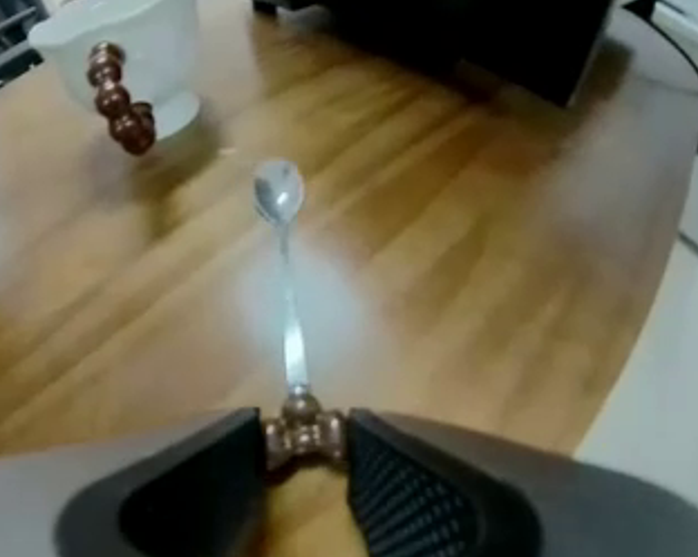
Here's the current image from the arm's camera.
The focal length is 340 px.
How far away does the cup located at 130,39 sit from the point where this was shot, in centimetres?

About 11.9 centimetres

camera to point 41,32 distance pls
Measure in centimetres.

About 11.7 centimetres

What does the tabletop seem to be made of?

Wood

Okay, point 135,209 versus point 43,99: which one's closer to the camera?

Point 135,209

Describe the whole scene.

A black two-fingered gripper holds the decorated end of a silver spoon over a light brown wooden table with a curved edge. A white cup with a beaded, copper-coloured handle stands at the upper left. Part of a large black object is at the top.

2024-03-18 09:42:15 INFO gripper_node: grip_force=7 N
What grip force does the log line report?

The log line reports a grip force of 7 N.

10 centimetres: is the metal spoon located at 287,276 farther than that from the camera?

Yes

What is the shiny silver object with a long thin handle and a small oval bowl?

A spoon

